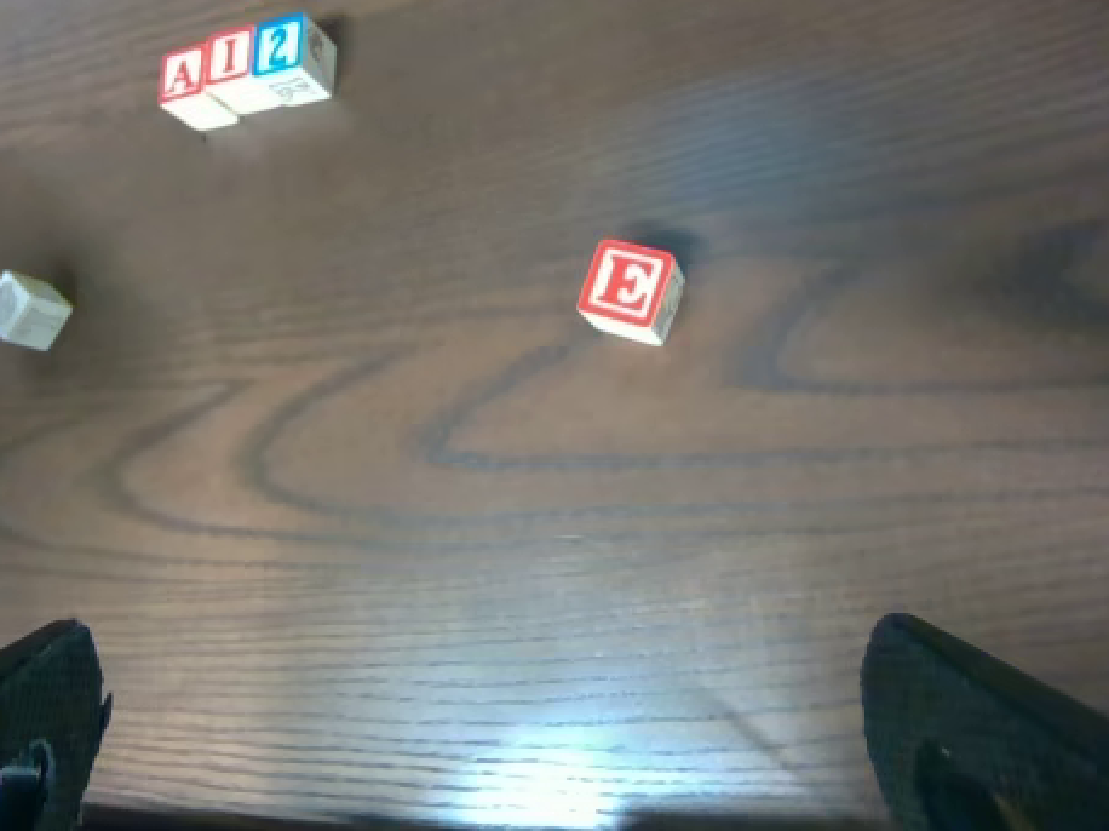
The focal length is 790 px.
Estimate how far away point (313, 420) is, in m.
0.38
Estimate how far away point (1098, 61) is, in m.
0.27
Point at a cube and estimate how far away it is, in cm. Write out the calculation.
Pixel: (630, 296)
Edges: (618, 333), (646, 248)
Apparent size = √((646 − 618)² + (333 − 248)²) = 89 px
Real size ≈ 3.3 cm
Distance from the camera = focal length × real size ÷ apparent size = 790 × 3.3 ÷ 89 = 29.3 cm
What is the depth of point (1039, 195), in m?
0.27
